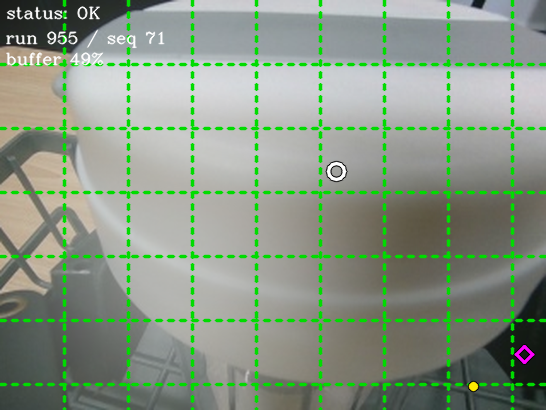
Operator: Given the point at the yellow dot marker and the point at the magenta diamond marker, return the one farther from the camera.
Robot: The point at the yellow dot marker.
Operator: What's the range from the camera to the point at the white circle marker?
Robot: 4.0 cm.
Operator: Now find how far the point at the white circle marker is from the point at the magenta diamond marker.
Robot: 6.3 cm.
